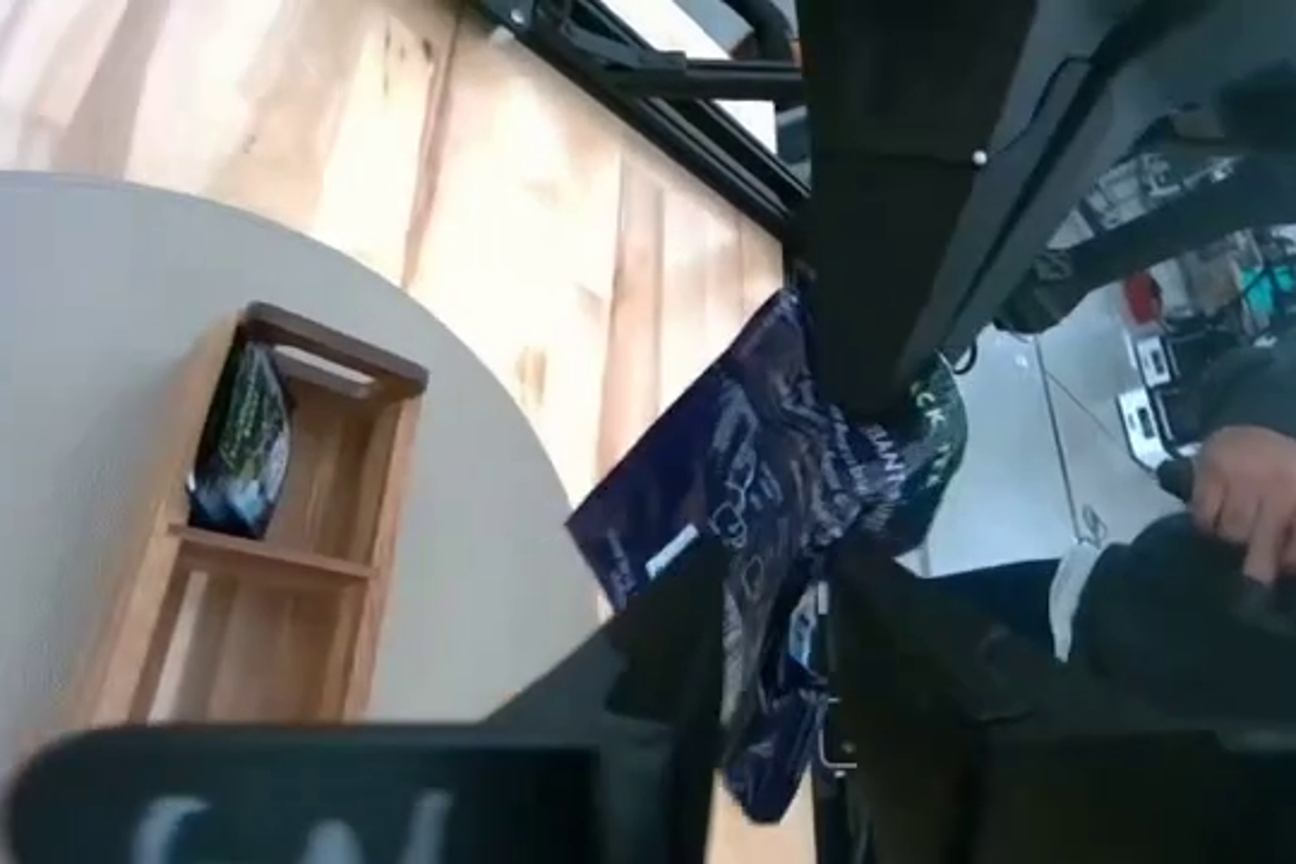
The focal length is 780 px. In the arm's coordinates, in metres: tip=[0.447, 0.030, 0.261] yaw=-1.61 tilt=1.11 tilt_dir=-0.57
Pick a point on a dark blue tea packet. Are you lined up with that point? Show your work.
Dark blue tea packet: pixel (740, 519)
Where the gripper would land if it went straight down: (199, 770)
Gap right in the image ≈ 0.004 m
Gap up in the image ≈ 0.014 m
Image right, in the arm's axes = (cos(yaw), sin(yaw)) = (cos(-1.61), sin(-1.61)) = (-0.039, -0.999)
Image up, in the arm's axes = (-sin(yaw), cos(yaw)) = (0.999, -0.039)
Move = gap right × image right + gap up × image up = 0.004 × (-0.039, -0.999) + 0.014 × (0.999, -0.039) = (0.014, -0.005) m
Goal = tip + move = (0.447, 0.030) + (0.014, -0.005) = (0.461, 0.025) m
Distance to move = √(0.014² + (-0.005)²) = 0.015 m
Lined up (within 0.02 m)? 0.015 < 0.02, so yes
